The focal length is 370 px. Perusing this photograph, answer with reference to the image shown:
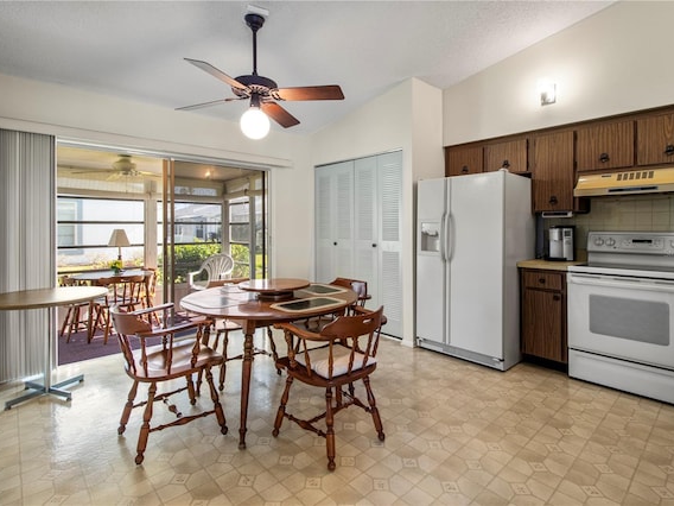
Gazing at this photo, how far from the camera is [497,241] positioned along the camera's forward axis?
10.8ft

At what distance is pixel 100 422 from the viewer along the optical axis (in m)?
2.38

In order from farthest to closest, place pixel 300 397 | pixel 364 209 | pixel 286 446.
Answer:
pixel 364 209
pixel 300 397
pixel 286 446

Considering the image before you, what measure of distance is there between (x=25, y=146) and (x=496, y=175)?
156 inches

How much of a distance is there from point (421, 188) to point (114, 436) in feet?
10.7

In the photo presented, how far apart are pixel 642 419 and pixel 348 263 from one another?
3046 millimetres

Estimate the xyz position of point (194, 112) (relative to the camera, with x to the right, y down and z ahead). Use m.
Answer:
(-1.56, -1.53, 4.02)

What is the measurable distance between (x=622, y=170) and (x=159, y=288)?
5.95 metres

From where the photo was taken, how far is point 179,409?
257 centimetres

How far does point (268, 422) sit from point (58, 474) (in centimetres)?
113

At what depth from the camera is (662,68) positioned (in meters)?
2.93

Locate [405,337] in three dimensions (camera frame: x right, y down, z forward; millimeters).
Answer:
(736, 922, 4078)

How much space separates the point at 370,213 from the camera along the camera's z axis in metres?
4.41

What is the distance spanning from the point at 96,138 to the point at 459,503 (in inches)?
153

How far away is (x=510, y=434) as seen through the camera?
2.32 m

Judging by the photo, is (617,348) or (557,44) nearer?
(617,348)

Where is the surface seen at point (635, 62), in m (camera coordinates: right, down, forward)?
(2.38, -1.52, 3.05)

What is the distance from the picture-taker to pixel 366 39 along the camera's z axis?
313 centimetres

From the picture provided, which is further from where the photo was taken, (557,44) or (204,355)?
(557,44)

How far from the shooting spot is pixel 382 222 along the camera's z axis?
4.29 meters

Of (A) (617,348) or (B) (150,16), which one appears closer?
(B) (150,16)

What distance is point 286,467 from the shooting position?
196 cm

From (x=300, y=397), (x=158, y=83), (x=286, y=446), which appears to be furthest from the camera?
(x=158, y=83)
